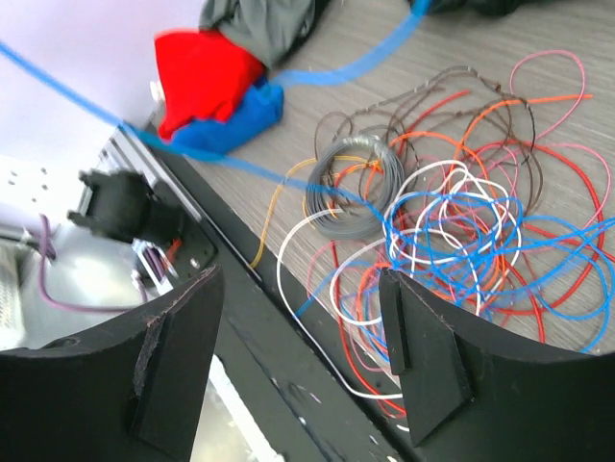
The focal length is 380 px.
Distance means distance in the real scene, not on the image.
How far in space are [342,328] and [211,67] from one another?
0.388 meters

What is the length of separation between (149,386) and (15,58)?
720mm

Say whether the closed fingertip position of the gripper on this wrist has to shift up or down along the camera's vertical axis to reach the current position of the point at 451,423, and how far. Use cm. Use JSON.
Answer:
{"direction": "down", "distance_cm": 2.1}

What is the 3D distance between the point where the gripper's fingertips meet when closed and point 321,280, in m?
0.271

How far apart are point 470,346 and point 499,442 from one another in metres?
0.016

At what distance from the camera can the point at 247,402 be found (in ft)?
1.391

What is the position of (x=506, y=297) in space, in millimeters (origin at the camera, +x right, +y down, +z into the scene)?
(168, 57, 318)

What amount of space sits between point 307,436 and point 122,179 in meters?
0.357

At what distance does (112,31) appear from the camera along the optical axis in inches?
25.03

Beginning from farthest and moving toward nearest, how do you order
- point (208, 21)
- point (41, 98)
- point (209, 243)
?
1. point (41, 98)
2. point (208, 21)
3. point (209, 243)

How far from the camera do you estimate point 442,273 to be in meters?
0.350

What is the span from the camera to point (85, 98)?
0.669 metres

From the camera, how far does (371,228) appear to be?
38.7 cm

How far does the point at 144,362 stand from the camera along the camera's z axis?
7.6 cm

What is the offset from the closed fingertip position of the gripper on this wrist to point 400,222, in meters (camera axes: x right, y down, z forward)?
(0.096, -0.026, 0.233)

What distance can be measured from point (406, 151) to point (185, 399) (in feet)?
1.160

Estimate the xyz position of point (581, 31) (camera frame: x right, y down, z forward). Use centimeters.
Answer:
(25.0, -18.2, 34.1)

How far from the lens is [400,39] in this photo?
44.3 cm

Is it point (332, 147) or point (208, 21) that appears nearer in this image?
point (332, 147)

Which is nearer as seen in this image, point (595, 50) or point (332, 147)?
point (595, 50)

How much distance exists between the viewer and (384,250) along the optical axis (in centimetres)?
38.6

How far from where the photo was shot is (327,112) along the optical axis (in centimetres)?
47.4

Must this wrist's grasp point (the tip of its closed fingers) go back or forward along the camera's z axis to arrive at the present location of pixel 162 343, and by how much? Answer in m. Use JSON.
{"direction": "back", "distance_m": 0.064}

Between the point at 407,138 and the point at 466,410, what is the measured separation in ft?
1.210

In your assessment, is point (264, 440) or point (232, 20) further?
point (232, 20)

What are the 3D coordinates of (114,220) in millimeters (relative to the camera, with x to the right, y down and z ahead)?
(-228, -11, 440)

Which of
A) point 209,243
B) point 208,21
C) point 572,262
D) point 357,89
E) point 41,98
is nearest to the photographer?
point 572,262
